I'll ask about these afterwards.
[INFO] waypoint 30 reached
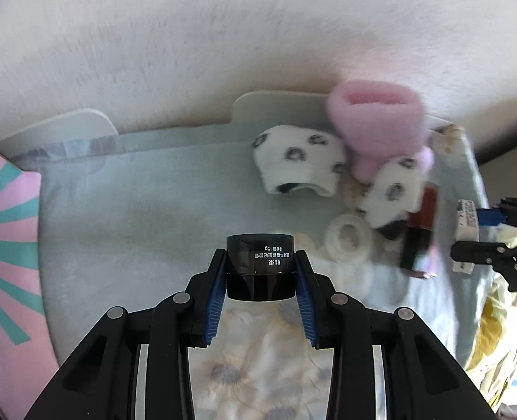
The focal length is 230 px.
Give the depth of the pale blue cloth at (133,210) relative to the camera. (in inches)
6.3 inches

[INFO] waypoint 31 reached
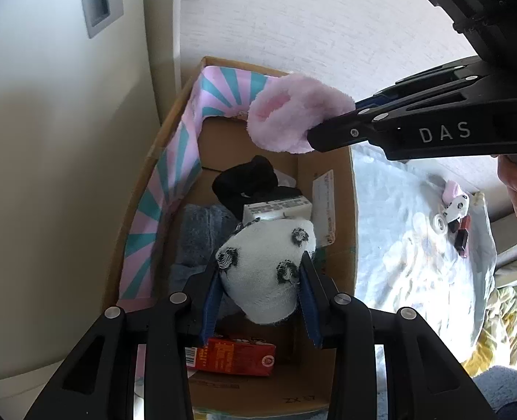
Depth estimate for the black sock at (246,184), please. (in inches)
8.9 inches

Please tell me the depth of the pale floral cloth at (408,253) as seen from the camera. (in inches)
11.9 inches

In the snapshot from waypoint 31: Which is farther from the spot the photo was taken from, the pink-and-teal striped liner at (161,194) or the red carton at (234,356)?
The pink-and-teal striped liner

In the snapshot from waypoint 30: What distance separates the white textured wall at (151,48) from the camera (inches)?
4.6 inches

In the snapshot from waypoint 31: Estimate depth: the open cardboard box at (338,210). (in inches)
8.0 inches

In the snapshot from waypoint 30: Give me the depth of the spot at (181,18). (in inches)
3.9 inches

